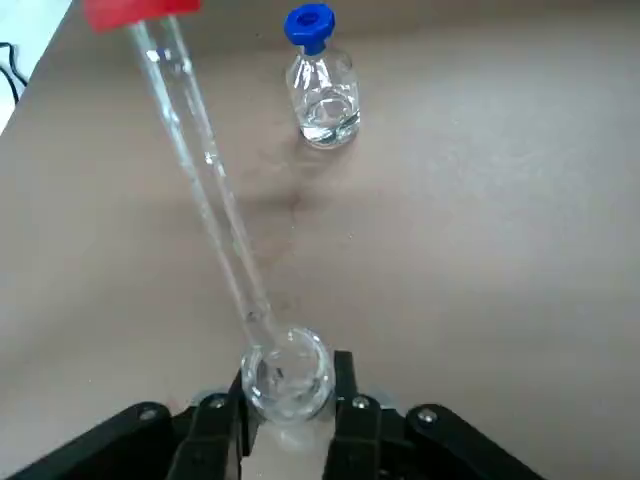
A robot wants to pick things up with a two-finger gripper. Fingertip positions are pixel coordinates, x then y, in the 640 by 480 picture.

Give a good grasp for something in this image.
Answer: [[230, 282], [272, 245]]

